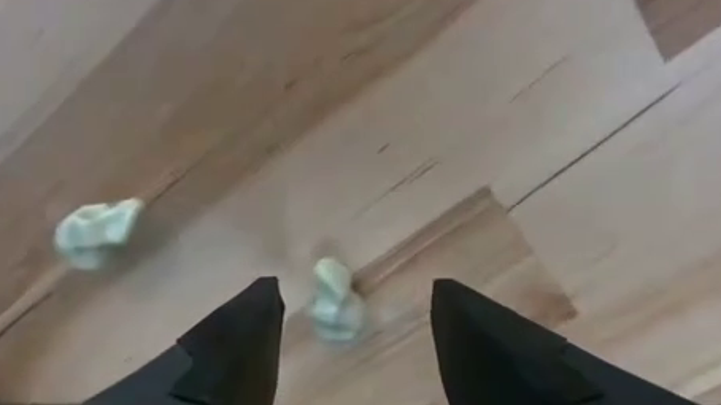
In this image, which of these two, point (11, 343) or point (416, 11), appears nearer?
point (416, 11)

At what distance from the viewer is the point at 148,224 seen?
10.9 cm

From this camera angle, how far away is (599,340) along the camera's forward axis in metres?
0.135

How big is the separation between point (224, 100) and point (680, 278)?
114 millimetres

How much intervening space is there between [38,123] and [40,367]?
65 millimetres

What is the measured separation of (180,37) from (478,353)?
0.077 meters

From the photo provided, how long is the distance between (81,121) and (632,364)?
0.479 ft

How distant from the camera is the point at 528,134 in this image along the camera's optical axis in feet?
0.361

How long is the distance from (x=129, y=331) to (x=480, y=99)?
0.096 metres

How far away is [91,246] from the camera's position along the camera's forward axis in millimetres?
108

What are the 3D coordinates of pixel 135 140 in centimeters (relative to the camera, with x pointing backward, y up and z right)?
(-10.1, 1.3, -4.6)

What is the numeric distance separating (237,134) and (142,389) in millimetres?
58

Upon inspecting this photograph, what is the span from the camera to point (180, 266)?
0.114 meters

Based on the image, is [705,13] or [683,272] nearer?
[705,13]

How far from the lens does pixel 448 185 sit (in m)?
0.113

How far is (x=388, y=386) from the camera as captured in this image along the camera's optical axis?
0.134 metres

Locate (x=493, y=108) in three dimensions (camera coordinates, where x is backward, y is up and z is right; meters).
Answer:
(-0.107, 0.019, 0.026)

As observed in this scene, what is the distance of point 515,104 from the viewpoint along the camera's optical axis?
0.107 meters

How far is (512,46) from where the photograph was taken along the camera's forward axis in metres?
0.102

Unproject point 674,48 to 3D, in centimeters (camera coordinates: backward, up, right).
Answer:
(-10.6, 3.0, 6.1)
